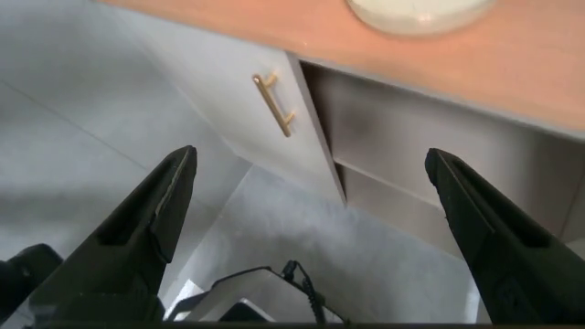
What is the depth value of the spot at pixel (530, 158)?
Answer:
About 52.0 cm.
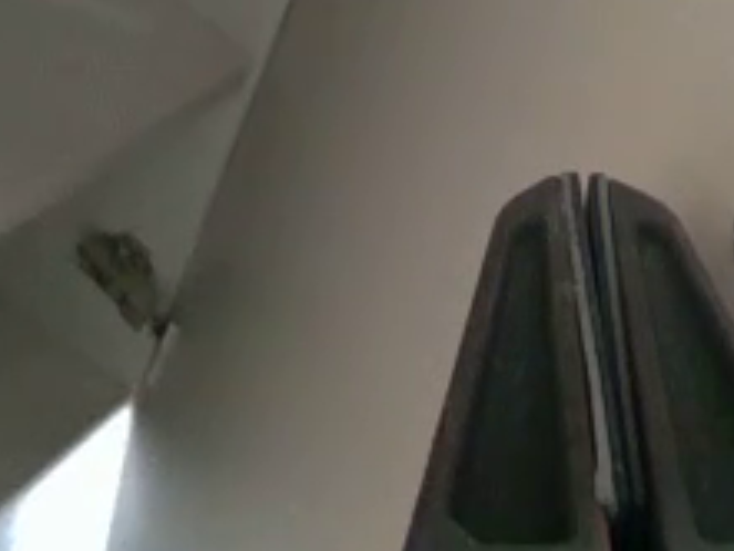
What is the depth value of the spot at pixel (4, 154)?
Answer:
About 41.7 cm.
